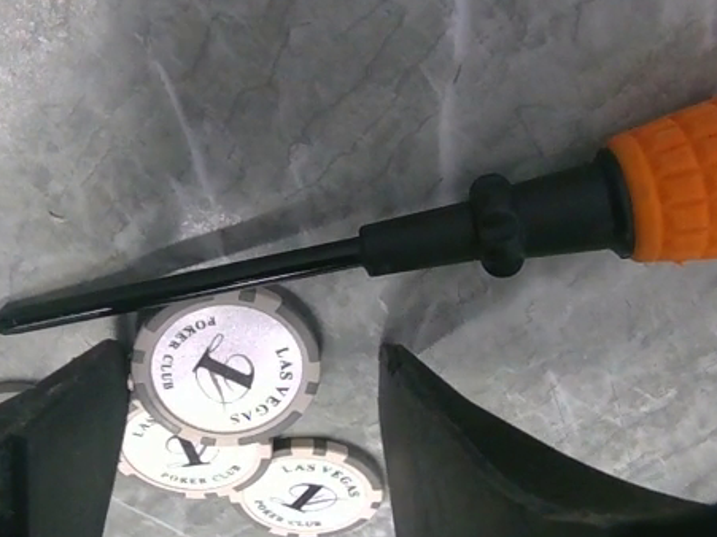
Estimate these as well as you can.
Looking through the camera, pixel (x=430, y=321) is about 14.8 cm away.
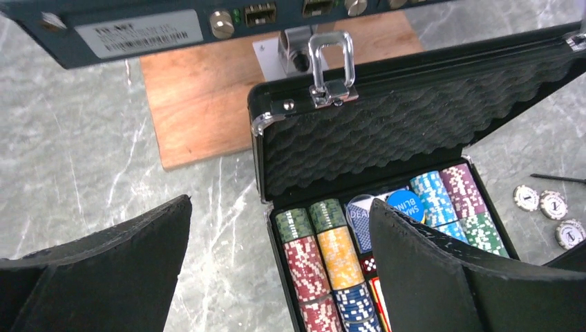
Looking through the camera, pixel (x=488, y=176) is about 44.6 cm away.
